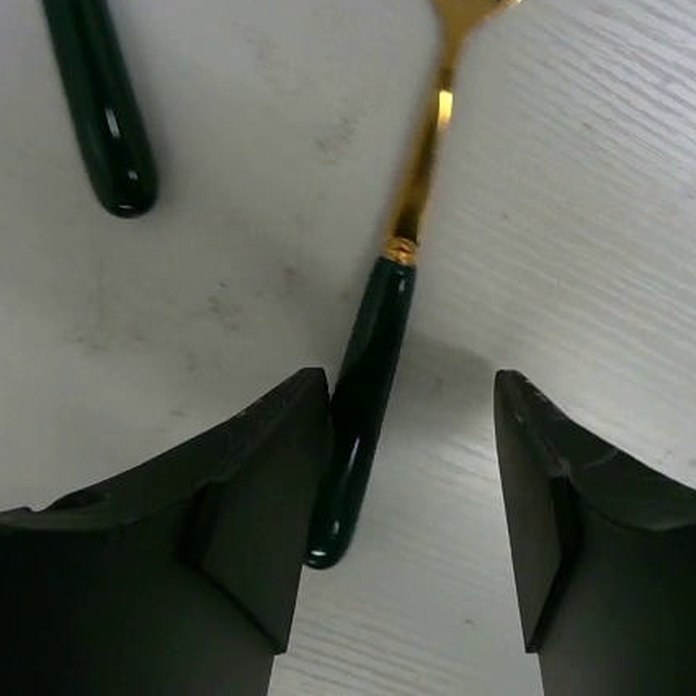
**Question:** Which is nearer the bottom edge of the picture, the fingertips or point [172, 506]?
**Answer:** Point [172, 506].

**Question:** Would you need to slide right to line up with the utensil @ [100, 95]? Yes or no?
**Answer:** No.

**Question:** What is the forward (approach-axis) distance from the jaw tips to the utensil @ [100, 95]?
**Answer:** 3.7 cm.

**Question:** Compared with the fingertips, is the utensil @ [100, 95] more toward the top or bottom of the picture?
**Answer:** Top.

